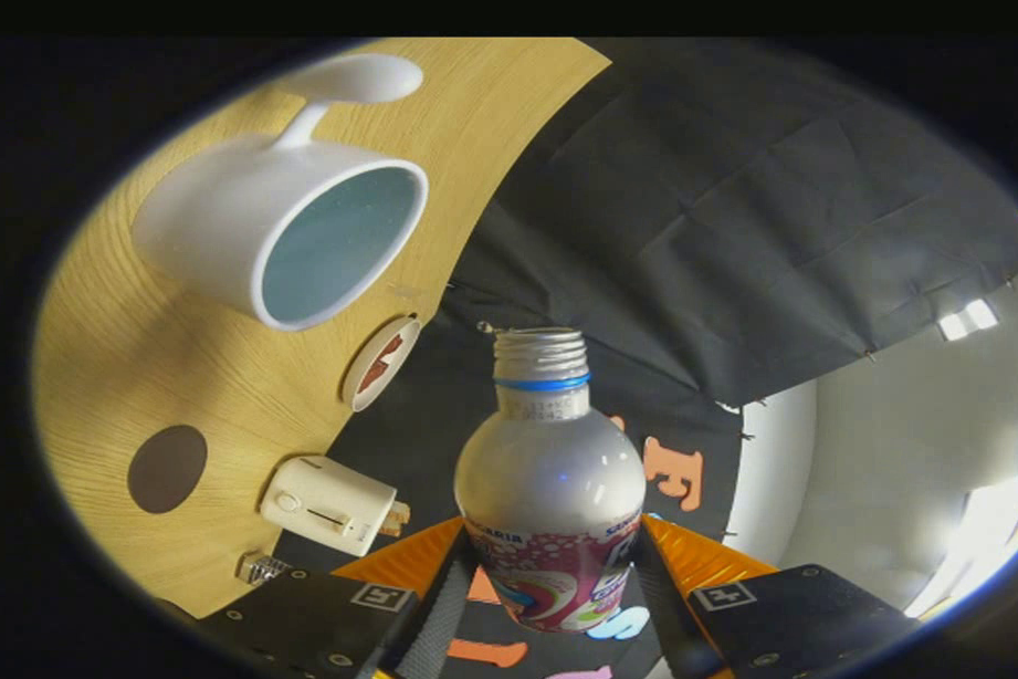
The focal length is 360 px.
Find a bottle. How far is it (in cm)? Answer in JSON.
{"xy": [548, 484], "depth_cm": 9.8}
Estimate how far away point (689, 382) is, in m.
1.100
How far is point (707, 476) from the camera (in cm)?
115.2
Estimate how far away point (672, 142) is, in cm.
50.9
